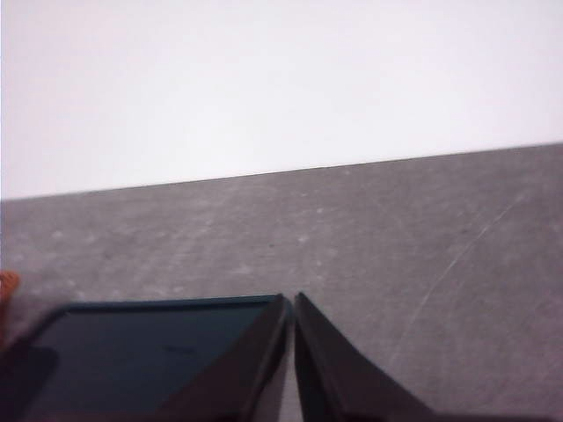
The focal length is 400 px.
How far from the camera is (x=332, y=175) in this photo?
2.267ft

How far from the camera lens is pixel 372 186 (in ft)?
2.024

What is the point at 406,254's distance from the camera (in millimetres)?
429

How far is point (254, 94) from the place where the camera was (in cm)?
69.1

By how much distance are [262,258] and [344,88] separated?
1.159 feet

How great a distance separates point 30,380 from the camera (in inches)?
13.15

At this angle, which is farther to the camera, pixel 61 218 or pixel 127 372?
pixel 61 218

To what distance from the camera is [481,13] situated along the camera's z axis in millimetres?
597

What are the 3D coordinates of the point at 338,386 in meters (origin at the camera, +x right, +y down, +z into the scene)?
(0.009, 0.032, 0.073)

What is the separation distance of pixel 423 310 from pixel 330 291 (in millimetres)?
88

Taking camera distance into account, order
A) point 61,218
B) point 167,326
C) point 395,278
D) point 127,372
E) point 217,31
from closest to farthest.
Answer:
point 127,372, point 167,326, point 395,278, point 217,31, point 61,218

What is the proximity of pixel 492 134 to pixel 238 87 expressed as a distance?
17.23 inches

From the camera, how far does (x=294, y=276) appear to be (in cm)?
42.3

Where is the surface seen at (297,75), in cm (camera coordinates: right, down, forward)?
(1.4, -22.6, 66.8)

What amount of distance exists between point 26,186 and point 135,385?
70.1 cm

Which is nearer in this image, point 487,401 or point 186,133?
point 487,401

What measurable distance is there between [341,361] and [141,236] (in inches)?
21.51

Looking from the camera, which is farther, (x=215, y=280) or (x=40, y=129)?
(x=40, y=129)

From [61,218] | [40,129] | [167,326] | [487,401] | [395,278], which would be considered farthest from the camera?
[40,129]

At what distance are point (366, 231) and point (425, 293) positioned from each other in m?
0.135

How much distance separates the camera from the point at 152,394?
0.977 feet

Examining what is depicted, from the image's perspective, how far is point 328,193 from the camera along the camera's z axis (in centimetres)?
61.8

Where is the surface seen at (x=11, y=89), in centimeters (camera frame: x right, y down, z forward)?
(-51.5, -22.5, 74.0)
